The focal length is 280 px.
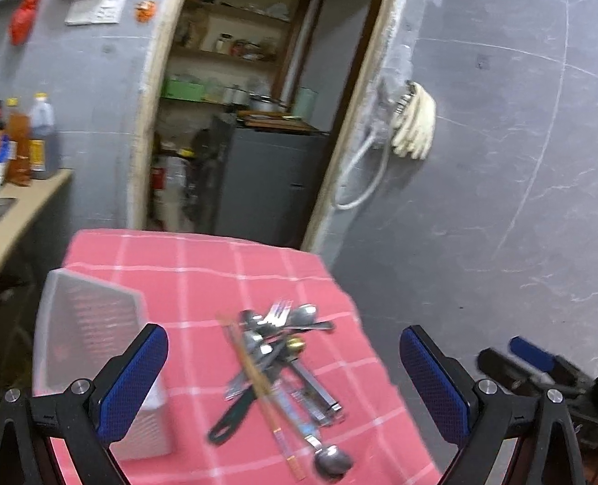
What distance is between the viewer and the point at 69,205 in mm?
696

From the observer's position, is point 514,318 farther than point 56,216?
No

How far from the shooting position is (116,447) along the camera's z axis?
0.15 meters

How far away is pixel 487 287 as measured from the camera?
60.7 cm

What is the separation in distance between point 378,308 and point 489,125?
2.382ft

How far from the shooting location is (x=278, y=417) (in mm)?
288

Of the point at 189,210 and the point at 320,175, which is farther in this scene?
the point at 189,210

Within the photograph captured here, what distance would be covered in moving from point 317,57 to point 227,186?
3.617 ft

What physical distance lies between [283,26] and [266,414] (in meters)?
2.40

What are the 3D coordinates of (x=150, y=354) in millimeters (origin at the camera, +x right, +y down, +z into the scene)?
(-55, 42, 89)

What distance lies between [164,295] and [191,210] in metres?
1.63

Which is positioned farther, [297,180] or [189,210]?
[189,210]

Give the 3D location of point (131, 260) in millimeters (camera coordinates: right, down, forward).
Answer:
(-278, 30, 405)

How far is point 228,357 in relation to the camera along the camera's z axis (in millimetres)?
342

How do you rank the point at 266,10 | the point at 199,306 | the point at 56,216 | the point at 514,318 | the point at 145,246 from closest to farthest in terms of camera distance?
the point at 199,306, the point at 145,246, the point at 514,318, the point at 56,216, the point at 266,10

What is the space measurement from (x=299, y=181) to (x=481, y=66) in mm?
1041

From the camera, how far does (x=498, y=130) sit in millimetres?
568

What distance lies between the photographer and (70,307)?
0.582 ft

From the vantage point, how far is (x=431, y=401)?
0.08 metres

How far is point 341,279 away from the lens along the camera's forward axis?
1.22 meters

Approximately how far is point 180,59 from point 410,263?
6.638ft

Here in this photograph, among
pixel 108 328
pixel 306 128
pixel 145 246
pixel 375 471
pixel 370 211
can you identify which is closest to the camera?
pixel 108 328

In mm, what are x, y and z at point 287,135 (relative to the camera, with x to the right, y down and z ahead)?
(-51, -518, 1283)
